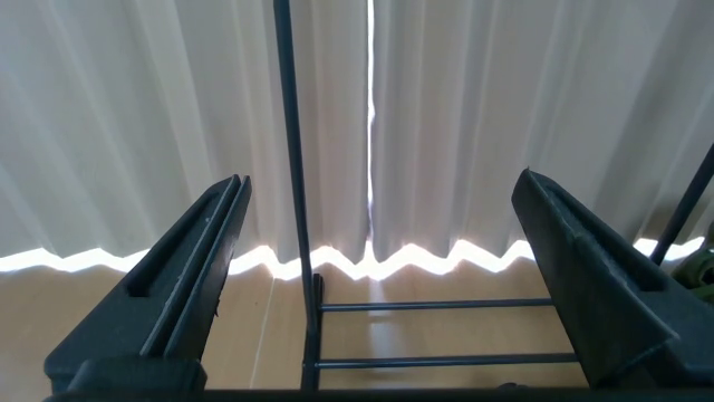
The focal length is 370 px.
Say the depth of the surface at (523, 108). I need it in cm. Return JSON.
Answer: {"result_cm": 86.2}
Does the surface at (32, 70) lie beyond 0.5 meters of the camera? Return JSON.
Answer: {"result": true}
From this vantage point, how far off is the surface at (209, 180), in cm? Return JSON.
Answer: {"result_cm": 98.1}
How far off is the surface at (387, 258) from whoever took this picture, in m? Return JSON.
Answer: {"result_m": 1.086}
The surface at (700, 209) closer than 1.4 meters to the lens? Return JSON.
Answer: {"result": true}
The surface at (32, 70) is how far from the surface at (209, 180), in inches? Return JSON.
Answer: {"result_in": 17.5}
